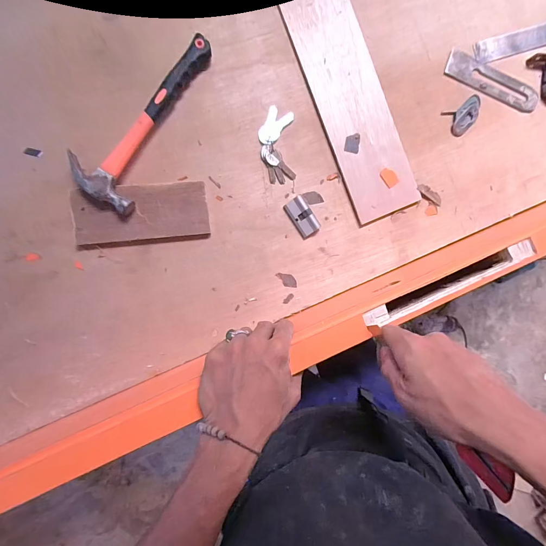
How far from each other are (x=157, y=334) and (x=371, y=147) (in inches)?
17.38

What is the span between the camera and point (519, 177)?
550mm

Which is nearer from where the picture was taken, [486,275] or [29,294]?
[486,275]

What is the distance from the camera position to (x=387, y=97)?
0.493 m

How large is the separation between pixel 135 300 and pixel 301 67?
43.0 cm

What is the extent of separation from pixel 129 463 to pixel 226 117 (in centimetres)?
140.9

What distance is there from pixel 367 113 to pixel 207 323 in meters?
0.414

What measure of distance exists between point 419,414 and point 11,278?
1.711ft

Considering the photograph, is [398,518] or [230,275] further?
[230,275]

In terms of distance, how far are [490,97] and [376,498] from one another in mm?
629

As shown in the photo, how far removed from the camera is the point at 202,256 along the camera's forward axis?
1.520 feet

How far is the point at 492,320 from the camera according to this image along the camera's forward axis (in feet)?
5.083

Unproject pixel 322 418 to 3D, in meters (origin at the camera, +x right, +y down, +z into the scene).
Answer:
(0.074, 0.218, 0.463)

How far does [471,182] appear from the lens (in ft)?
1.745

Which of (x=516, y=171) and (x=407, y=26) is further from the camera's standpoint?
(x=516, y=171)

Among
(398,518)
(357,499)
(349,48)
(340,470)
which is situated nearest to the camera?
(398,518)

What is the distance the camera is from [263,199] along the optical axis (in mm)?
475

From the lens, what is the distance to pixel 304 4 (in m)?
0.466

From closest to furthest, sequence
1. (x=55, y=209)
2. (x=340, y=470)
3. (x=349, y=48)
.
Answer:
(x=340, y=470)
(x=55, y=209)
(x=349, y=48)

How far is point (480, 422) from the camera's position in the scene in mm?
229

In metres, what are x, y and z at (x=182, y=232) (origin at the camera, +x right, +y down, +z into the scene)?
(-0.132, -0.060, 0.449)

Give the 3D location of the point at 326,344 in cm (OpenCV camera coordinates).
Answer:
(6.0, 8.1, 34.7)

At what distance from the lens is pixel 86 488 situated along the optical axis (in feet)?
4.037
